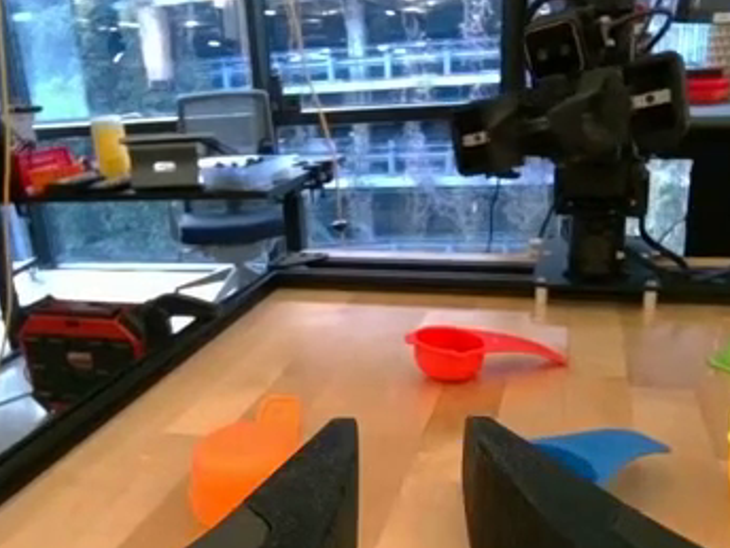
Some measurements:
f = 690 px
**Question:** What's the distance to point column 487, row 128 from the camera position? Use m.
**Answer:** 0.60 m.

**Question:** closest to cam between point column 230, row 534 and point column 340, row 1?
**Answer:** Point column 230, row 534.

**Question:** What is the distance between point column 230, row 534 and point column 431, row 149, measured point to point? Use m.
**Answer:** 3.39 m.

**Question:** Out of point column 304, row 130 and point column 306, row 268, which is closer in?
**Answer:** Point column 306, row 268.

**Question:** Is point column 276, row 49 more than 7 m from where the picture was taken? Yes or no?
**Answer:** No.

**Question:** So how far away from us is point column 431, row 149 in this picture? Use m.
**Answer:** 3.38 m.

